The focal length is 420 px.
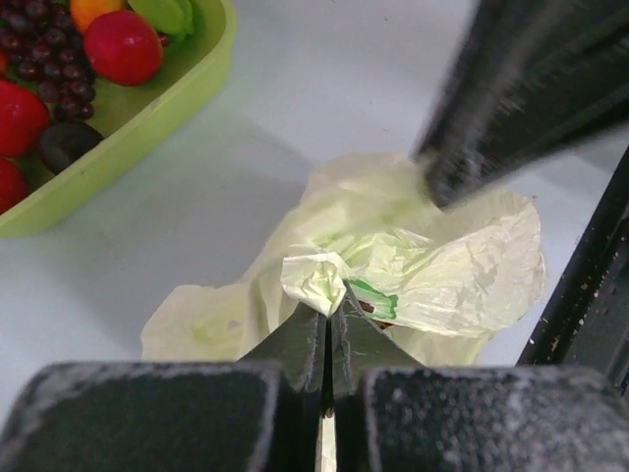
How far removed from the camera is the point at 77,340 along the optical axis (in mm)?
420

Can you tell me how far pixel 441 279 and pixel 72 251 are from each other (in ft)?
1.323

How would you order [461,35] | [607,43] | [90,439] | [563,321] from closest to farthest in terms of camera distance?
[90,439] → [607,43] → [563,321] → [461,35]

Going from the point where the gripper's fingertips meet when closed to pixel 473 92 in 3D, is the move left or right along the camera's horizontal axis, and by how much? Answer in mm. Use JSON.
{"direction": "right", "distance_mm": 31}

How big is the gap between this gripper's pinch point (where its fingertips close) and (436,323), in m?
0.053

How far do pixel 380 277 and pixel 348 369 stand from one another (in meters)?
0.090

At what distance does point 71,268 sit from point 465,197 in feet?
1.440

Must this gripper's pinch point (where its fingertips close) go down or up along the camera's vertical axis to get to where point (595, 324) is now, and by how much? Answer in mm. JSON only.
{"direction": "down", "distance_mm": 66}

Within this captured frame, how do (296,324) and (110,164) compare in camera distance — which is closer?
(296,324)

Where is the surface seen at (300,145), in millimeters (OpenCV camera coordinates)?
(-15, -99, 463)

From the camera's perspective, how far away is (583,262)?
0.423 meters

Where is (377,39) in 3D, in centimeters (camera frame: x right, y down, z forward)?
(7.5, -23.1, 49.4)

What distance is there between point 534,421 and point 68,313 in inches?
18.83

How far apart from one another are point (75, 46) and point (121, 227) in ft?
0.677

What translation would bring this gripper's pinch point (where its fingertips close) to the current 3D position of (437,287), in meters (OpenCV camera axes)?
(0.046, 0.003, 0.028)

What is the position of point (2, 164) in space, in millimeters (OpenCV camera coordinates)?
(-306, -70, 428)

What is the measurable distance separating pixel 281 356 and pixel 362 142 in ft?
1.322

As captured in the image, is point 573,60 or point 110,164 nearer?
point 573,60

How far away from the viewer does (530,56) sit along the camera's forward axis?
0.293 ft

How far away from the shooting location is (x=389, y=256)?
0.169 m

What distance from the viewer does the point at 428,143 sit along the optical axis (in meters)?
0.109

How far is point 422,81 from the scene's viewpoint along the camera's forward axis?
18.74 inches

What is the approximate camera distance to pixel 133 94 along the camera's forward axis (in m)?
0.484

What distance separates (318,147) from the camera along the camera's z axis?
1.513 feet

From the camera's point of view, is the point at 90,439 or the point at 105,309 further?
the point at 105,309

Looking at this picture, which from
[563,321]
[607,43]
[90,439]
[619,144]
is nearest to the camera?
[90,439]

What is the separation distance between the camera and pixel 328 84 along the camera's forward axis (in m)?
0.482
